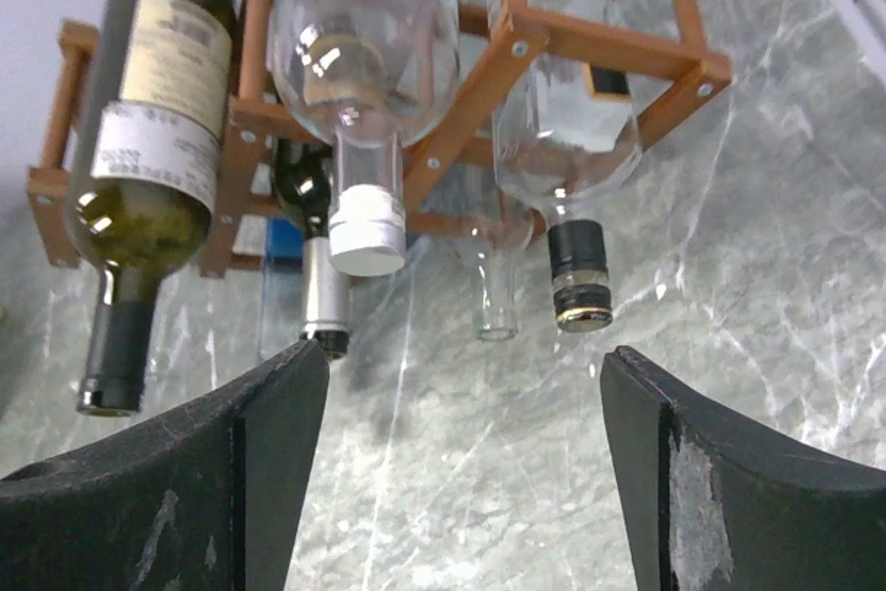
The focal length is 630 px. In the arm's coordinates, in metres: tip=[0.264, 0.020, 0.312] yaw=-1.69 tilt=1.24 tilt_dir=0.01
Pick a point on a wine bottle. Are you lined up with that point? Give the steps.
Wine bottle: pixel (302, 160)
Going straight down, the gripper lands at: (645, 459)
Gap right in the image ~ -0.167 m
Gap up in the image ~ 0.167 m
Image right, in the arm's axes = (cos(yaw), sin(yaw)) = (cos(-1.69), sin(-1.69)) = (-0.119, -0.993)
Image up, in the arm's axes = (-sin(yaw), cos(yaw)) = (0.993, -0.119)
Move = gap right * image right + gap up * image up = -0.167 * (-0.119, -0.993) + 0.167 * (0.993, -0.119) = (0.186, 0.146) m
Target = tip + move = (0.264, 0.020) + (0.186, 0.146) = (0.450, 0.166) m
Distance to move = sqrt(0.186**2 + 0.146**2) = 0.236 m
Lined up (within 0.02 m)? 0.236 >= 0.02, so no
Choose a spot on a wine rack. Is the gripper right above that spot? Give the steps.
Wine rack: pixel (529, 31)
Going straight down, the gripper lands at: (645, 459)
Gap right in the image ~ -0.005 m
Gap up in the image ~ 0.168 m
Image right, in the arm's axes = (cos(yaw), sin(yaw)) = (cos(-1.69), sin(-1.69)) = (-0.119, -0.993)
Image up, in the arm's axes = (-sin(yaw), cos(yaw)) = (0.993, -0.119)
Move = gap right * image right + gap up * image up = -0.005 * (-0.119, -0.993) + 0.168 * (0.993, -0.119) = (0.167, -0.015) m
Target = tip + move = (0.264, 0.020) + (0.167, -0.015) = (0.431, 0.005) m
Distance to move = sqrt(0.167**2 + (-0.015)**2) = 0.168 m
Lined up (within 0.02 m)? 0.168 >= 0.02, so no
